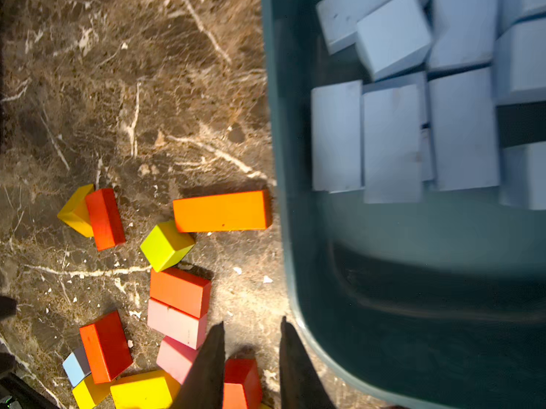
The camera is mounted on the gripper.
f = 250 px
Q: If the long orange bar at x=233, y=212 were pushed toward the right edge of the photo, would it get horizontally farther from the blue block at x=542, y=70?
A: No
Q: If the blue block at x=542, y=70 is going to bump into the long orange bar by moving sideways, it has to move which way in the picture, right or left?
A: Left
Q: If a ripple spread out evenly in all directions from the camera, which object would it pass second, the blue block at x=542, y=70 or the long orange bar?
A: The long orange bar
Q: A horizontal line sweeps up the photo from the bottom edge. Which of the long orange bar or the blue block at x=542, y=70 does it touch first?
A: The long orange bar
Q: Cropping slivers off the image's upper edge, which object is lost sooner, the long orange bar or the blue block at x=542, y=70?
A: The blue block
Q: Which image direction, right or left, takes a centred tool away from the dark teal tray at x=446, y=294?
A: Left
